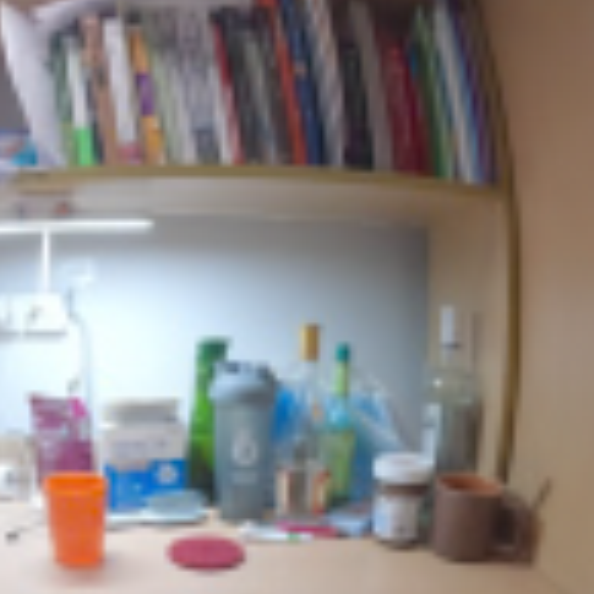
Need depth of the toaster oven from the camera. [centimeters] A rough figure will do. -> not in view
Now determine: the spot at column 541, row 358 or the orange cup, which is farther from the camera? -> the spot at column 541, row 358
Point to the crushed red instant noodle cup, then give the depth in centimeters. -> no crushed red instant noodle cup in view
